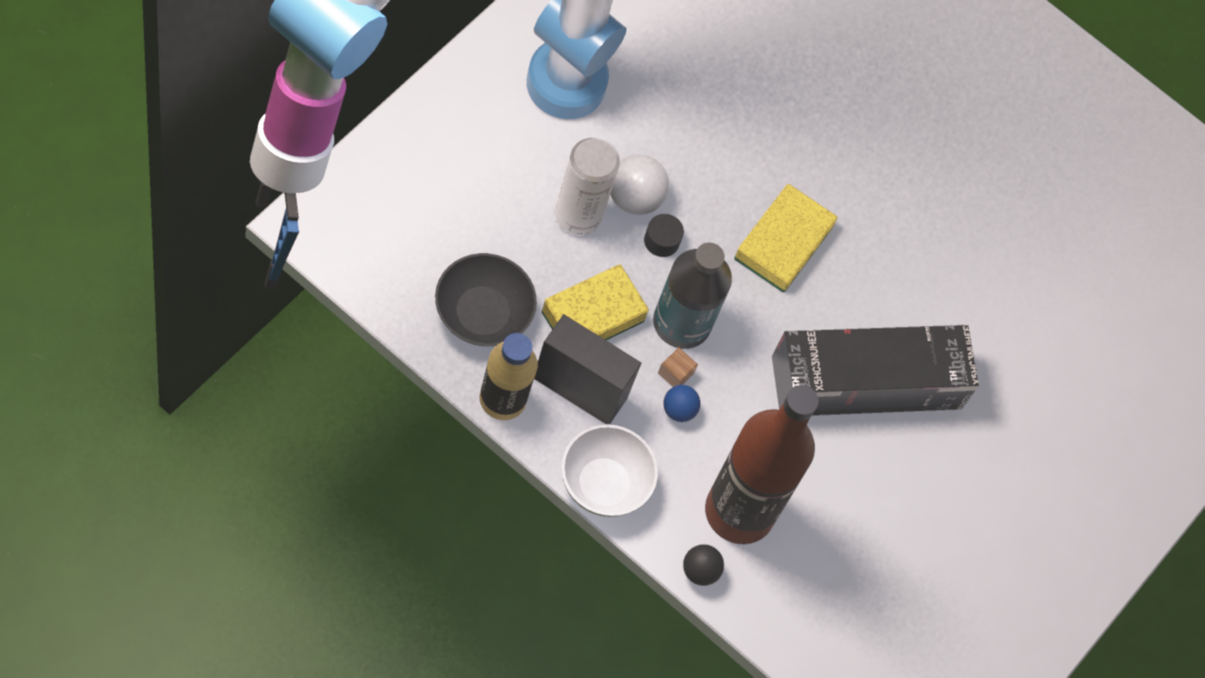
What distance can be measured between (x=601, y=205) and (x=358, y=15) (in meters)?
0.62

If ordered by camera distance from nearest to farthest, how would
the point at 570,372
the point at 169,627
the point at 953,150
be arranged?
the point at 570,372
the point at 953,150
the point at 169,627

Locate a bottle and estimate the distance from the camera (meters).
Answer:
[763,470], 2.418 meters

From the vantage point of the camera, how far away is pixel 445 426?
3365 mm

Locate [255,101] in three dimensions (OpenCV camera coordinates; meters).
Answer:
(-0.387, -0.265, 2.770)

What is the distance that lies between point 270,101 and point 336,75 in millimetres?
95

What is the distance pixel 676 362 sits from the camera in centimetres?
263.5

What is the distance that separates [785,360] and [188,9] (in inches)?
28.25

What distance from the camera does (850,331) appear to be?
2.64 meters

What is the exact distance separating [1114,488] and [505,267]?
2.291 ft

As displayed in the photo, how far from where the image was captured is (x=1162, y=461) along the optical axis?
270.3cm

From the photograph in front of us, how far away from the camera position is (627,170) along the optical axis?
2683 mm

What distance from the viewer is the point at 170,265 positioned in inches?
114.79

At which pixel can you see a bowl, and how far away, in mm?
(485, 298), 2660 mm

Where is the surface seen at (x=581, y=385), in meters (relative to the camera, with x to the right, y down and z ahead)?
(-0.022, 0.048, 2.580)

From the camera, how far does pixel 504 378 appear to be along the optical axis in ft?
8.27

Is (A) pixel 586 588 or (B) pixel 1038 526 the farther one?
(A) pixel 586 588

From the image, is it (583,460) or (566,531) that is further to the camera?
(566,531)

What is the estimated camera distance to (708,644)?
3.29 metres
